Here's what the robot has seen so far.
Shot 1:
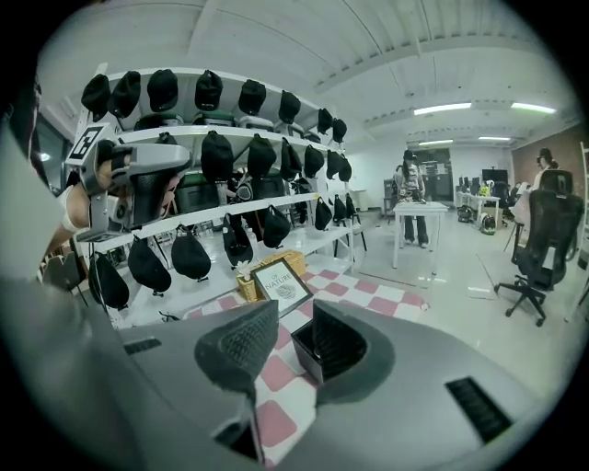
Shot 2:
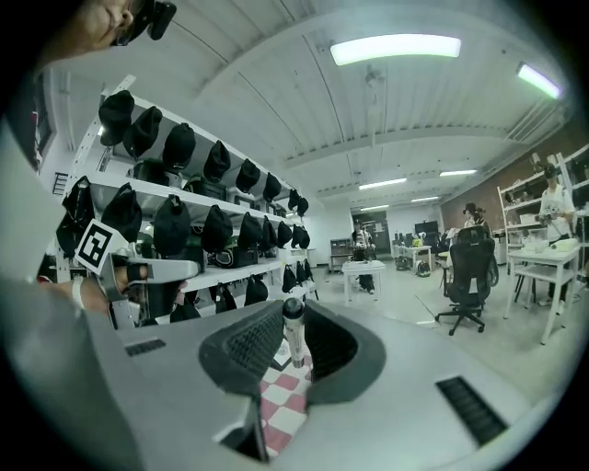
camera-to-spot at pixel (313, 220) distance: 500 centimetres
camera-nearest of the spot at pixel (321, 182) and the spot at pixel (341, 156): the spot at pixel (341, 156)
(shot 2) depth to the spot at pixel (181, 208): 47 centimetres
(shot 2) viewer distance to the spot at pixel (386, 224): 423 centimetres
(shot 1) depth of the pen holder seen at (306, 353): 19 centimetres
